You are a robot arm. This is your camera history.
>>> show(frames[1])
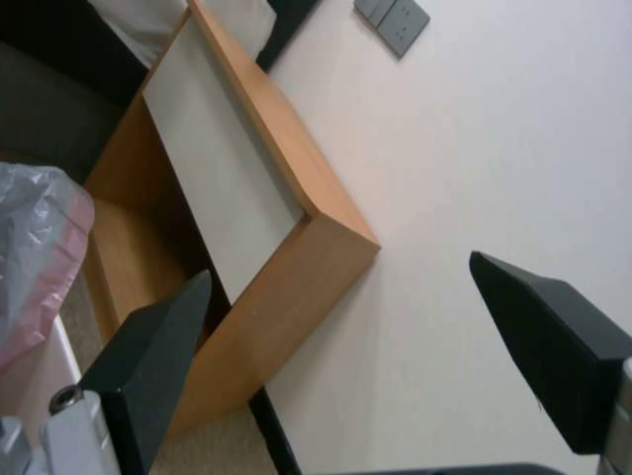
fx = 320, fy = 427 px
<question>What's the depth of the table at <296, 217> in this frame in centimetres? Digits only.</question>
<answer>42.3</answer>
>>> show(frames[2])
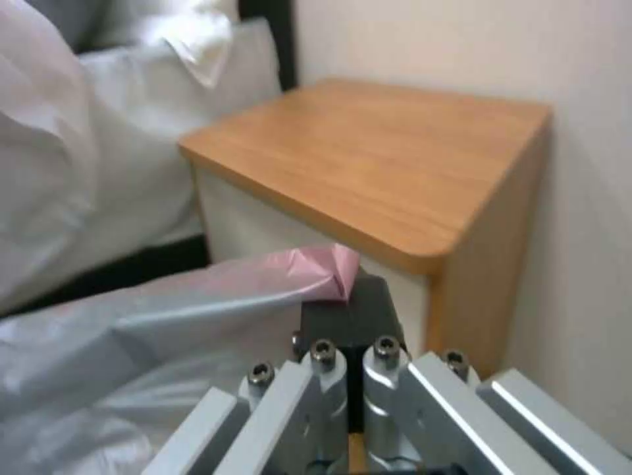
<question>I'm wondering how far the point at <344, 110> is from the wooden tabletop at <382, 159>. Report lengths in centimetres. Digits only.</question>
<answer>16.3</answer>
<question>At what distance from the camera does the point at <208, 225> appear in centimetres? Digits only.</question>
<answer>50.0</answer>
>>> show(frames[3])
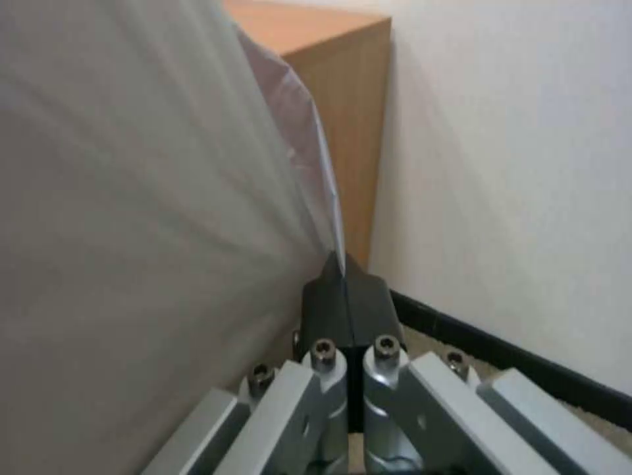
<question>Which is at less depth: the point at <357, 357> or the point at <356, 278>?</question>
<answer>point at <357, 357></answer>
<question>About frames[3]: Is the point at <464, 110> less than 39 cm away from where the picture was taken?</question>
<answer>No.</answer>
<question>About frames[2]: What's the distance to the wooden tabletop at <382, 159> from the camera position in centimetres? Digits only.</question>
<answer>34.3</answer>
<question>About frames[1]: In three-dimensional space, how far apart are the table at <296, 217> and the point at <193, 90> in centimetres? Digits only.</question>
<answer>26.2</answer>
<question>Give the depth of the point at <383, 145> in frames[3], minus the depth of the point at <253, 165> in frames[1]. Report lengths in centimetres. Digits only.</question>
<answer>14.0</answer>
